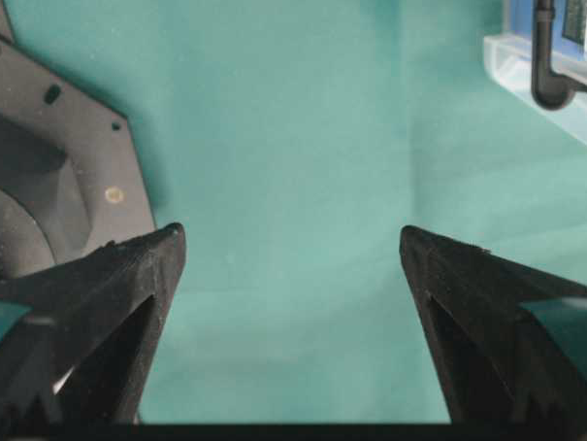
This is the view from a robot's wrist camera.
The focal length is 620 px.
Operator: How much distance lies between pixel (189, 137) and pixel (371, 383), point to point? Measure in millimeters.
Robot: The direct distance between pixel (189, 137) and pixel (371, 383) works out to 259 millimeters.
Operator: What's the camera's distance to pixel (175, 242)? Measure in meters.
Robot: Seen from the camera, pixel (175, 242) lies at a depth of 0.155 meters.
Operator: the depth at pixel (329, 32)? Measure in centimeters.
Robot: The camera is separated from pixel (329, 32) by 37.9 centimeters.
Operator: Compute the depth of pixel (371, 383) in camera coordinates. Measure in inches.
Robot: In camera coordinates, pixel (371, 383) has a depth of 20.3 inches.
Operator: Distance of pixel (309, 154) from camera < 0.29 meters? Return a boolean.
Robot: false
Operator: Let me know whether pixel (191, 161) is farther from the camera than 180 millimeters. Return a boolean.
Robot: true
